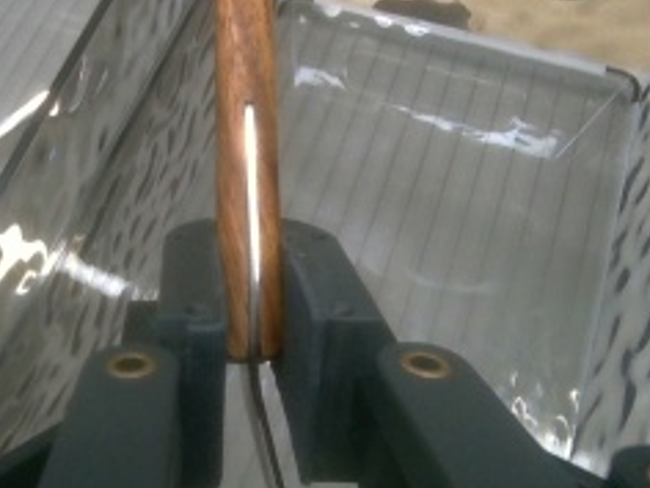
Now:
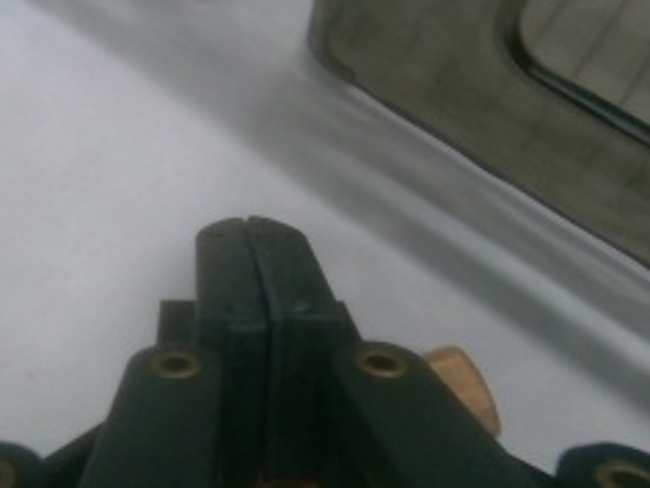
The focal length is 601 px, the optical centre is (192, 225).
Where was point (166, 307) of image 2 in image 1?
on the gripper
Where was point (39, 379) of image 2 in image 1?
out of view
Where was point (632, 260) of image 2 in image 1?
out of view
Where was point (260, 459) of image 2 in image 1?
moved
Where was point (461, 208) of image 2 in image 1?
out of view
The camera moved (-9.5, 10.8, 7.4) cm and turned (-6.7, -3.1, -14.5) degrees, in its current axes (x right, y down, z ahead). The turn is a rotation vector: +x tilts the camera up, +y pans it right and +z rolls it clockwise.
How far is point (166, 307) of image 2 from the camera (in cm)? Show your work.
Same point in image 1: it moves with the camera, so can't triangulate
Depth ≈ 8.7 cm
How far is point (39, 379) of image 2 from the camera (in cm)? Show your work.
Same point in image 1: out of view, so can't triangulate
Depth ≈ 11.2 cm
